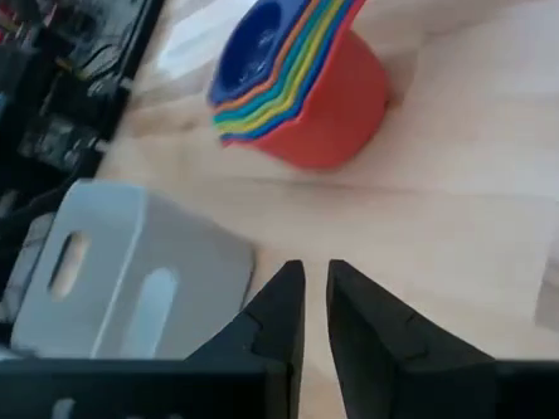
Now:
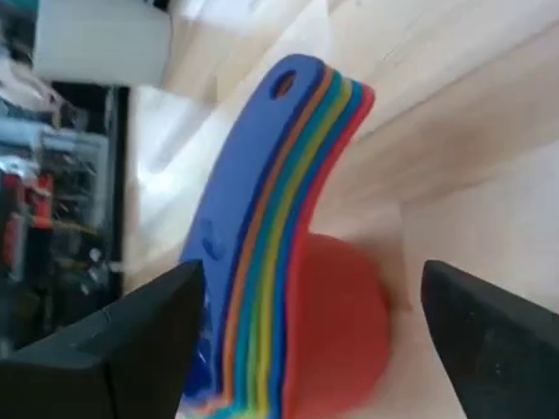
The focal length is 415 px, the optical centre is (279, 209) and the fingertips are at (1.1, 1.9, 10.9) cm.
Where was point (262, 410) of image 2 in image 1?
[289, 100]
